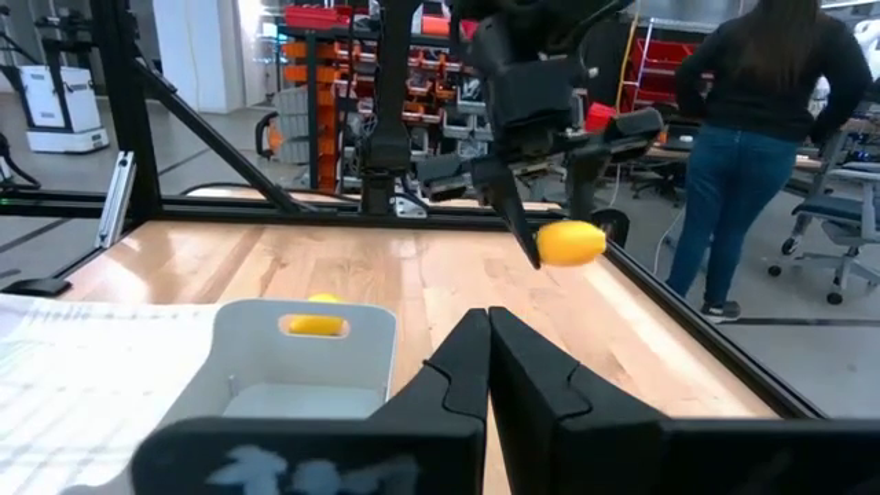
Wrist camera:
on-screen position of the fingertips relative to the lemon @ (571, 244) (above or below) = below
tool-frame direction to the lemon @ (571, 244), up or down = down
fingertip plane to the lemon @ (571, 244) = 194mm
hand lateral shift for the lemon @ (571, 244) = 80mm right
